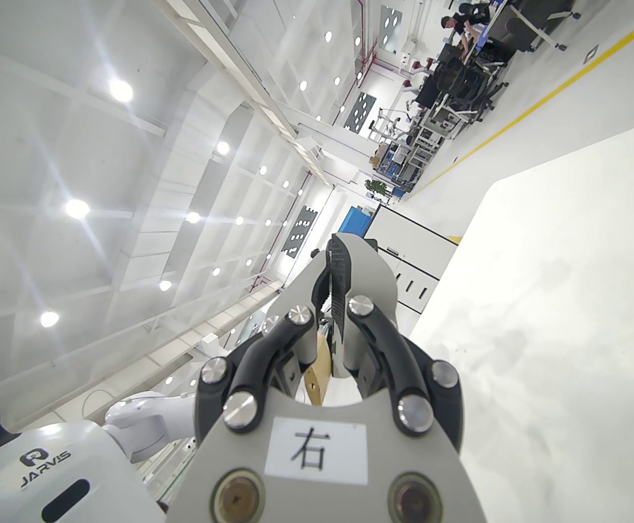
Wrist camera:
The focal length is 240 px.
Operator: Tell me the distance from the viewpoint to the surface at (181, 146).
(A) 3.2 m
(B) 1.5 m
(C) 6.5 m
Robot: A
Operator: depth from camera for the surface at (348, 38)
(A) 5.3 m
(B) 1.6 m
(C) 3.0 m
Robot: A
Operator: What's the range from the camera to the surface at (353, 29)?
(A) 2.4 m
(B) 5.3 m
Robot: B
